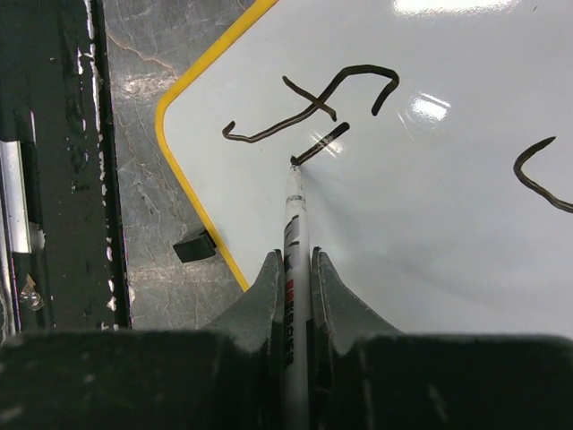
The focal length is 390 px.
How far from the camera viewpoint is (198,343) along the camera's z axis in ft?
0.113

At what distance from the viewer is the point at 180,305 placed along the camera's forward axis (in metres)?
0.261

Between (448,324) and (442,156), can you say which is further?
(448,324)

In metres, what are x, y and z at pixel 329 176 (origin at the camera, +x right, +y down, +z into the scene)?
(0.020, -0.018, 0.174)

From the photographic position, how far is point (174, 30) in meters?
0.248

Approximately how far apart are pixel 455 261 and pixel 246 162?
0.108 m

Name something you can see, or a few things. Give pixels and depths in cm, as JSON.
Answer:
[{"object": "white marker", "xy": [295, 215], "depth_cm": 15.3}, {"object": "board", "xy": [466, 270], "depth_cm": 15.7}, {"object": "short stroke", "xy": [322, 143], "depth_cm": 16.9}]

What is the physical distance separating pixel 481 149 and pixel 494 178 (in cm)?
1.2

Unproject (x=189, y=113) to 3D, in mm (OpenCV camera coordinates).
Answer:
(-49, -52, 201)

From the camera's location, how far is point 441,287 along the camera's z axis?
0.166m

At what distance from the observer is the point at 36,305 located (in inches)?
10.00

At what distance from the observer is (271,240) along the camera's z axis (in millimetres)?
208

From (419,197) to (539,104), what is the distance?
0.053 m

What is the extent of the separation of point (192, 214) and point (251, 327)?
18.8 cm

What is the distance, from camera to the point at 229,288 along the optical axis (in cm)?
26.2

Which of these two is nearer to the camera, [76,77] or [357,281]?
[357,281]

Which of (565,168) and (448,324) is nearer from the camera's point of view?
(565,168)

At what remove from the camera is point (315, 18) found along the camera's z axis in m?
0.149
